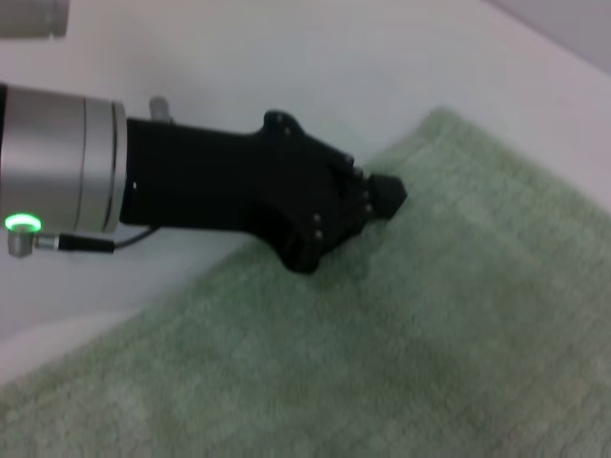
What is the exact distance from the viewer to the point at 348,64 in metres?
0.39

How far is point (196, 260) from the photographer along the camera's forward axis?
0.997ft

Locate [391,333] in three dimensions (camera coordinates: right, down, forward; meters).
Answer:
(0.038, 0.049, 0.273)

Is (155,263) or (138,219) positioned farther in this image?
(155,263)

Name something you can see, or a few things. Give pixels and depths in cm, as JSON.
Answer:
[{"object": "towel", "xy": [430, 334], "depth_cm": 27.2}]

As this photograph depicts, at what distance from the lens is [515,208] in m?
0.31

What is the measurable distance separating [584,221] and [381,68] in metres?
0.16

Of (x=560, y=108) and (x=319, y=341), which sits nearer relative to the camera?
(x=319, y=341)

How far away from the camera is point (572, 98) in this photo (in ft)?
1.17

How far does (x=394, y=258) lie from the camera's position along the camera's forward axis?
29.7 cm

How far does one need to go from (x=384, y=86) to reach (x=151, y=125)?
181mm

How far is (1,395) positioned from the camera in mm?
266

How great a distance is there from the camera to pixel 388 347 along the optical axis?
269mm

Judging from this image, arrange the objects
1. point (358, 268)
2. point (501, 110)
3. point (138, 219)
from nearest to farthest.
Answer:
point (138, 219), point (358, 268), point (501, 110)

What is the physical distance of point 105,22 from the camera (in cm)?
42.4

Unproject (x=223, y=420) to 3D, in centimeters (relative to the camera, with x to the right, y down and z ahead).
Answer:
(-3.8, 8.3, 25.3)

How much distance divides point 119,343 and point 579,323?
21.6 centimetres

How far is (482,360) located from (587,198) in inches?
4.48
